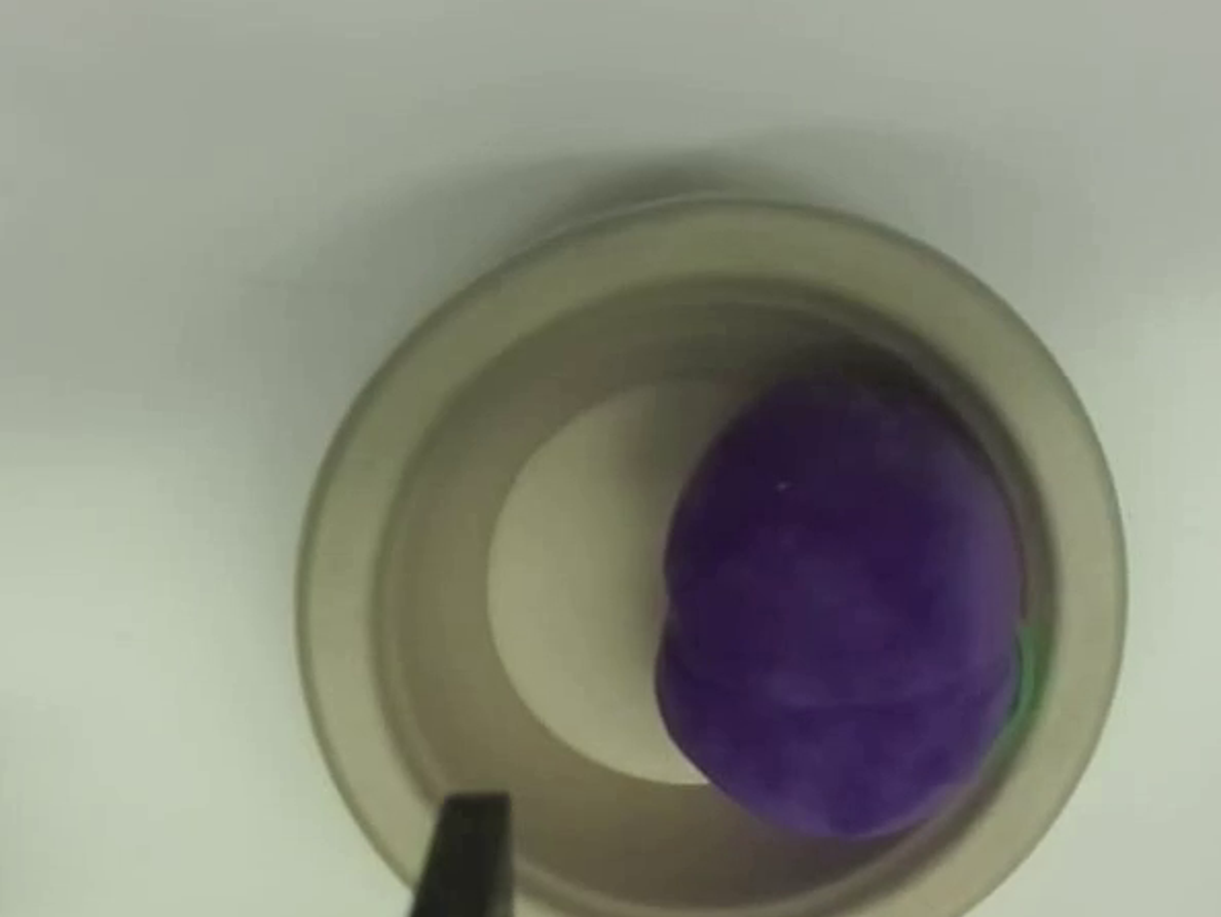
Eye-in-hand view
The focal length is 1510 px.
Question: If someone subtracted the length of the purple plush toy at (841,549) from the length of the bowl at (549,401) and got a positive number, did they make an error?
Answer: no

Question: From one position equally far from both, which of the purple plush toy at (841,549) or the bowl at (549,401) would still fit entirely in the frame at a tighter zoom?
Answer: the purple plush toy

